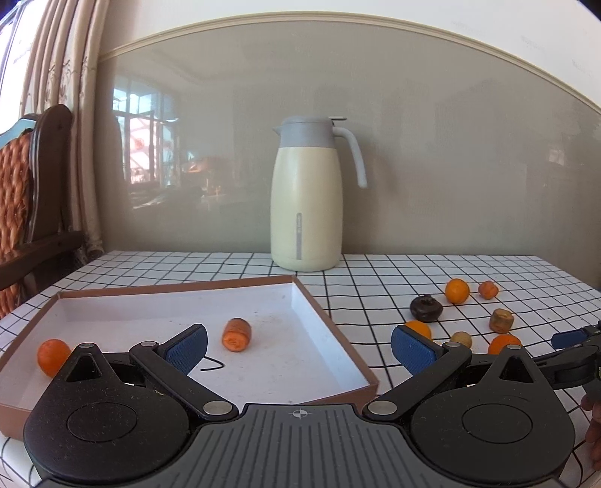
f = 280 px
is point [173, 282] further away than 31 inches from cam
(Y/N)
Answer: N
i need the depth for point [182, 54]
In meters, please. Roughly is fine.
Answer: Estimated at 0.50 meters.
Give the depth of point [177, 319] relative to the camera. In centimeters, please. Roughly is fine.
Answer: Around 32 centimeters.
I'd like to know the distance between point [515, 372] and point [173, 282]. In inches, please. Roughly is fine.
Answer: Just about 19 inches.
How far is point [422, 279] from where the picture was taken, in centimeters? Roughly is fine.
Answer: Depth: 47 centimeters.
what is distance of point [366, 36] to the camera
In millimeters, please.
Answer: I'd say 479 millimeters.
